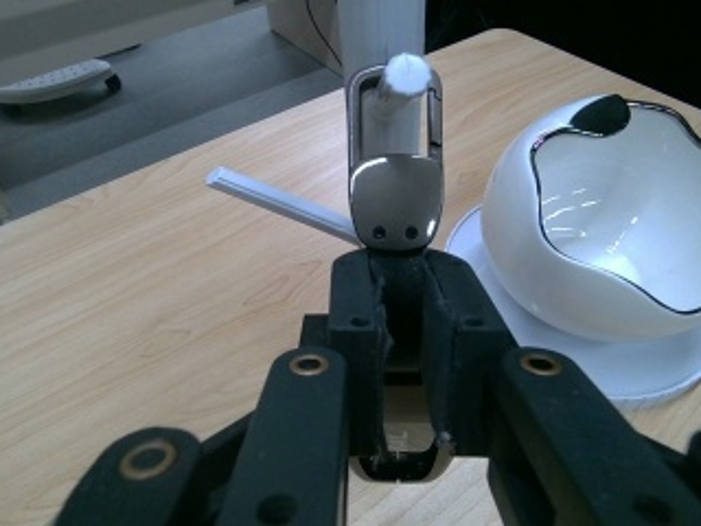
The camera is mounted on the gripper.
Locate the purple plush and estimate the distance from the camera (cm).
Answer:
not in this picture
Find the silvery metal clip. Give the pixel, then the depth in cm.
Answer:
column 393, row 202, 10.4 centimeters
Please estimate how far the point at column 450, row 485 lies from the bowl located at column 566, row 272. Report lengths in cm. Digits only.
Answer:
11.9
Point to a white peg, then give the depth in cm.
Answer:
column 406, row 75, 6.2 centimeters
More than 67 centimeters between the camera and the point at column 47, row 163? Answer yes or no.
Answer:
yes
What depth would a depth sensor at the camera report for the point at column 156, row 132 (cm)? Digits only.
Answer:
151.6
